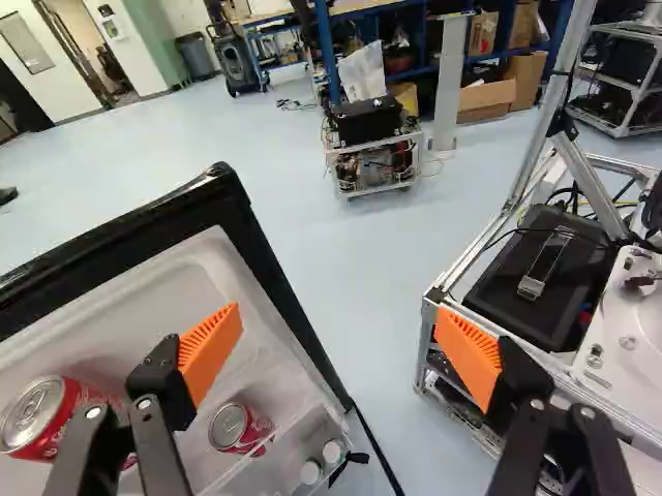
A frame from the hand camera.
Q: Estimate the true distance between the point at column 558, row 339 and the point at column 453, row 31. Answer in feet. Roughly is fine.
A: approx. 6 feet
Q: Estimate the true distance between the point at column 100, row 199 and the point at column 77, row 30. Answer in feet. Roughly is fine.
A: approx. 20 feet
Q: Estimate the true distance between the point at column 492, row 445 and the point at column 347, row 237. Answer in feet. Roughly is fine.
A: approx. 3 feet
